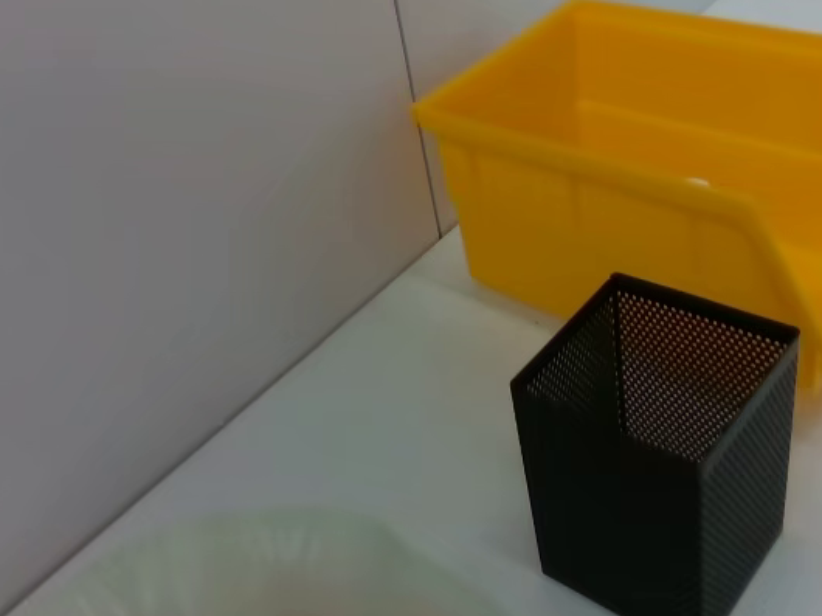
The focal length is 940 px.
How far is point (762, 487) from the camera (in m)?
0.342
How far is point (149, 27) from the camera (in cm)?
39.3
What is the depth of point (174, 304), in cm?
44.7
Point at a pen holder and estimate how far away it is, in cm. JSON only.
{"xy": [656, 480], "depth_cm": 30.1}
